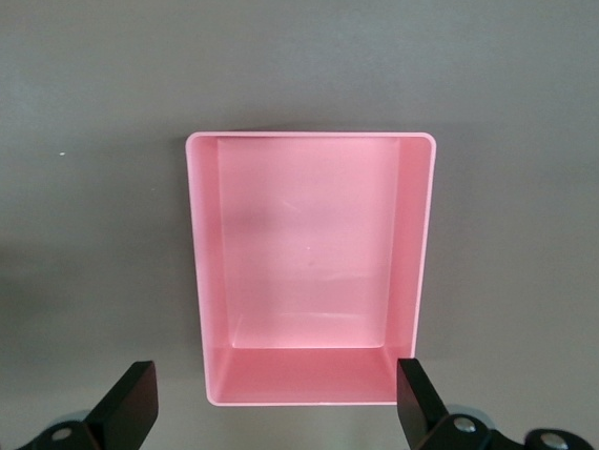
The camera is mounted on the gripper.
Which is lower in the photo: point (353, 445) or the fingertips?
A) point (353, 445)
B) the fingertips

A

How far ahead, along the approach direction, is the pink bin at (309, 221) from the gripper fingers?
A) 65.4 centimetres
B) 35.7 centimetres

B

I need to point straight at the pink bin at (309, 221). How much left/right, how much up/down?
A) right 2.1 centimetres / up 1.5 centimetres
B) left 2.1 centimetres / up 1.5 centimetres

A

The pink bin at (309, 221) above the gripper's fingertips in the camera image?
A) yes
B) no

A

